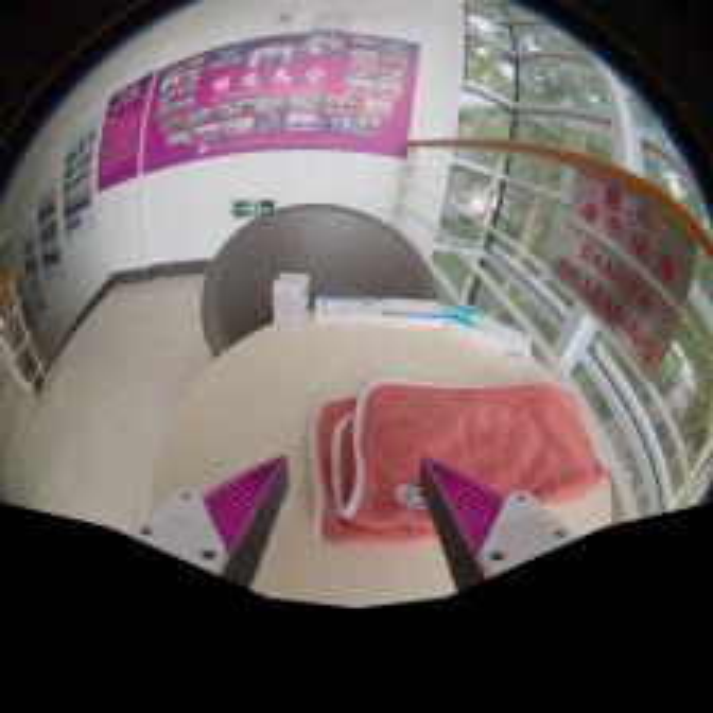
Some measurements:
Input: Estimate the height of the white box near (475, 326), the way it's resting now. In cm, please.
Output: 2.5 centimetres
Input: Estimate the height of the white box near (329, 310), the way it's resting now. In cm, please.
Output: 2.3 centimetres
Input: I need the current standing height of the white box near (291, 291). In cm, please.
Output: 7.5 centimetres
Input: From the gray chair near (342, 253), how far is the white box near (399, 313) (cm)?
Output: 65.5 centimetres
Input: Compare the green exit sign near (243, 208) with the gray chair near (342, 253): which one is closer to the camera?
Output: the gray chair
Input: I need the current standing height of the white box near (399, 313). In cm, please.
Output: 2.2 centimetres
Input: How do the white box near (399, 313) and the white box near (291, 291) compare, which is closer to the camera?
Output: the white box near (291, 291)
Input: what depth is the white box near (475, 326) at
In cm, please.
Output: 44.0 centimetres
